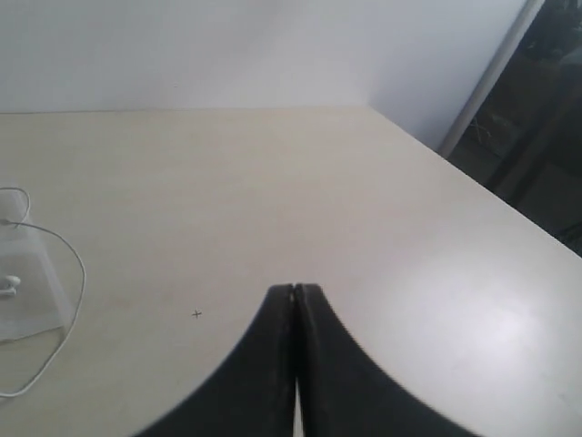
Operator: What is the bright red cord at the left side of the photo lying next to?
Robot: The cord is not red but whitish, and it lies by a pale, boxy object.
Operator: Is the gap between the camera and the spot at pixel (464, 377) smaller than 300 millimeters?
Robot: no
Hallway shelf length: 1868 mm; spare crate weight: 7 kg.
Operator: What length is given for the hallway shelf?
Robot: 1868 mm
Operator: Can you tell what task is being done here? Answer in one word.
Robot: Unclear
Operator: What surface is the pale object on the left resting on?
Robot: A plain, light brown tabletop
